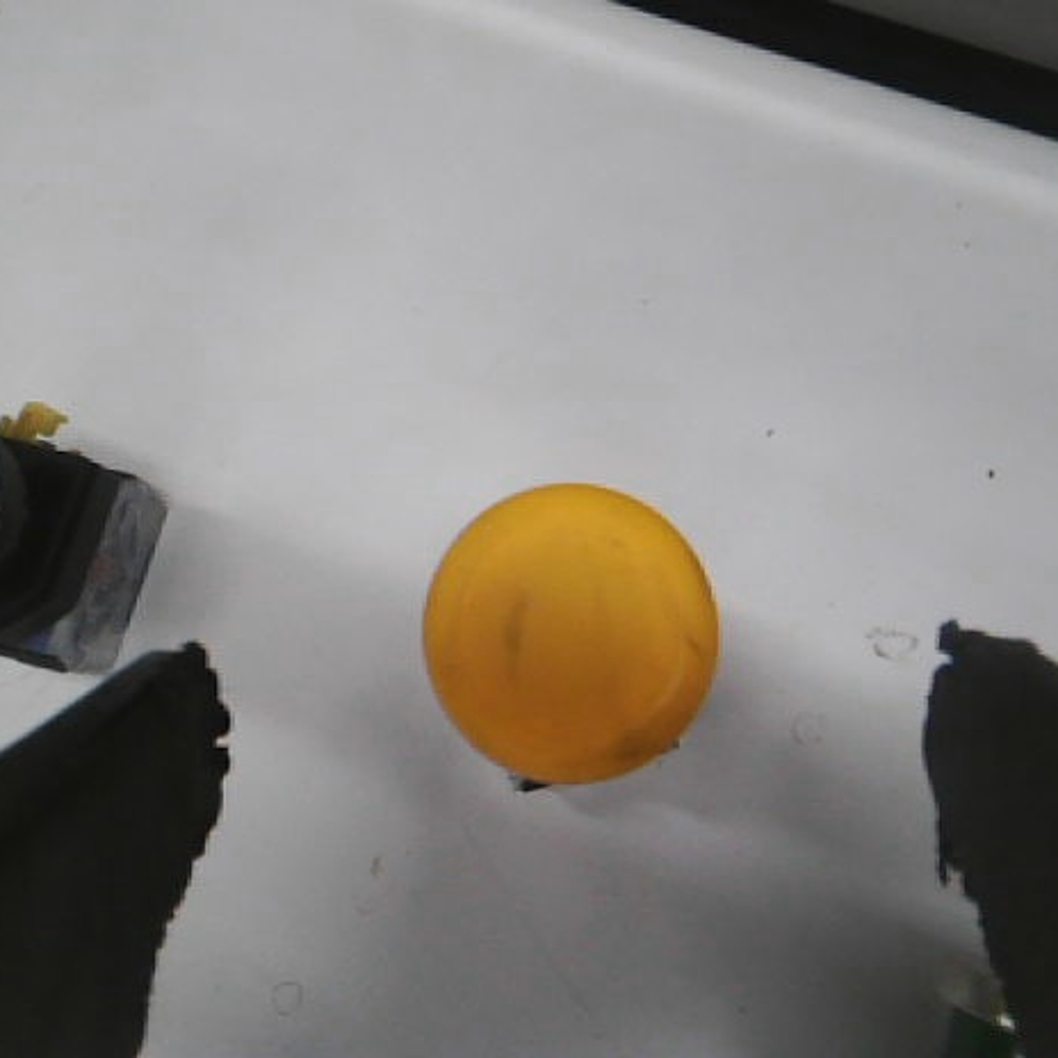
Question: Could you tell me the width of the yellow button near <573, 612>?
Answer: The yellow button near <573, 612>: about 4 cm.

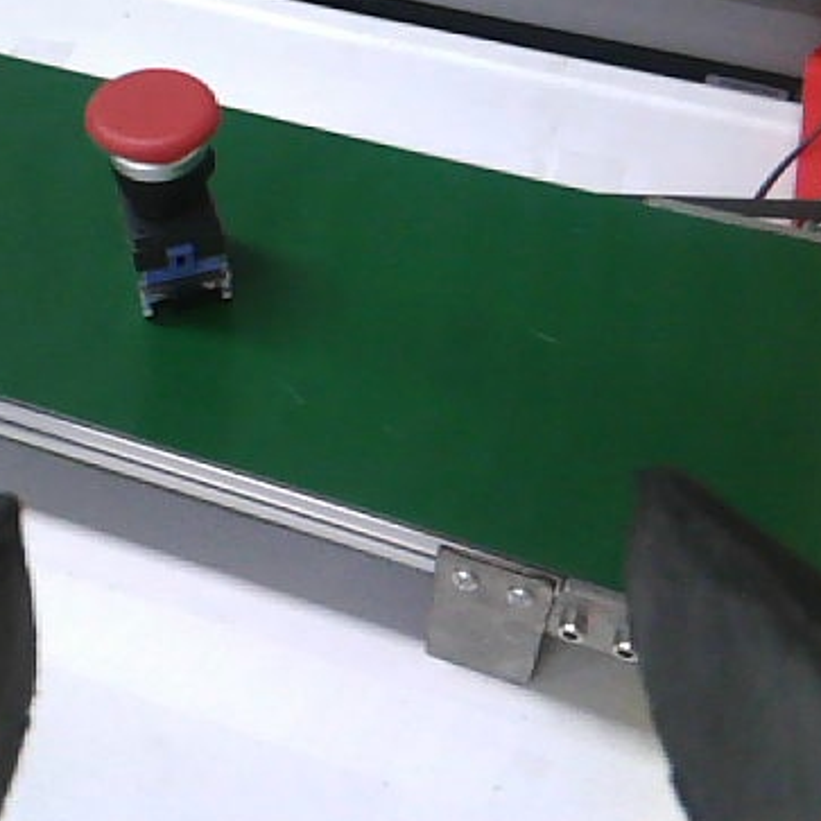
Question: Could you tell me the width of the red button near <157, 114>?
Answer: The red button near <157, 114>: about 4 cm.

